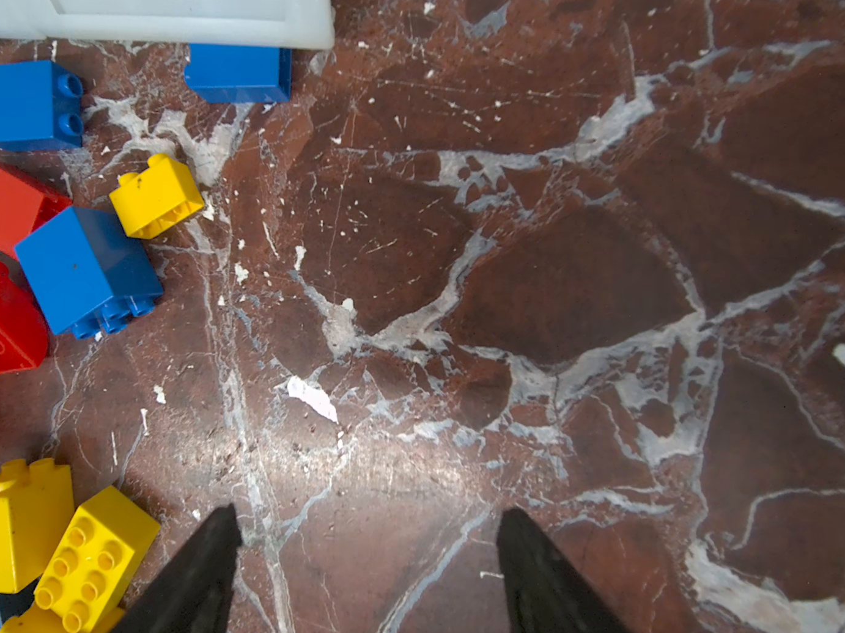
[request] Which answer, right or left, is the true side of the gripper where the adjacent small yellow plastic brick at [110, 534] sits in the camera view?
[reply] Left.
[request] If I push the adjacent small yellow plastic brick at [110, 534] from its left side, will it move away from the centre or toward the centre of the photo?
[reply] Toward the centre.
